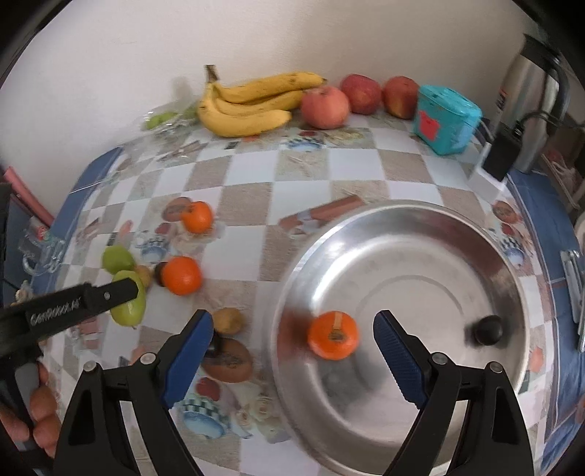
How far off is the surface at x=402, y=396 from whoever took this picture? I need it in cm. A rough figure will do. Answer in a sentence. From the viewpoint of this photo, the surface at x=402, y=396 is 14 cm away.
What is the distance between the surface at x=441, y=294 and the surface at x=139, y=318, measured point to point? I need it in cm. A rough figure will do. Answer in a sentence. The surface at x=441, y=294 and the surface at x=139, y=318 sit about 27 cm from each other.
Please report the distance between the lens and the surface at x=395, y=136. I need it in cm. A rough figure will do. Answer in a sentence. From the viewpoint of this photo, the surface at x=395, y=136 is 28 cm away.
Given 9 cm, is the surface at x=178, y=330 nearer the camera than that? no
